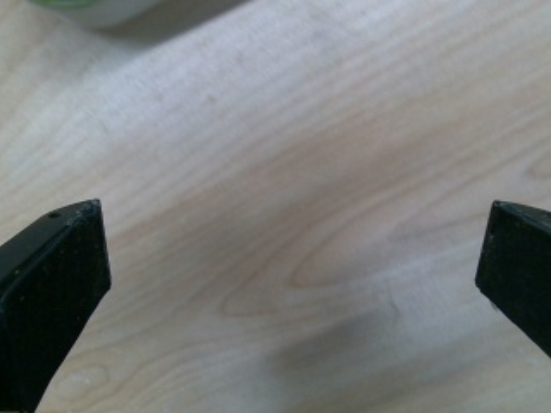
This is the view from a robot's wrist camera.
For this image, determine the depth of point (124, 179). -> 132 millimetres
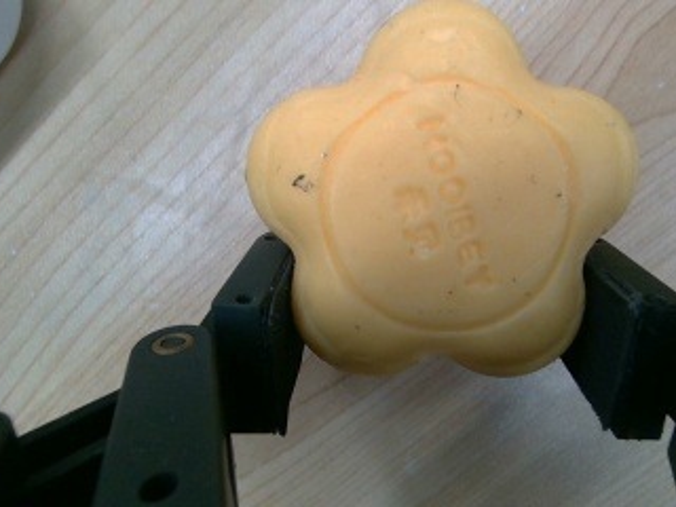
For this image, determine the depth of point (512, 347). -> 64 millimetres
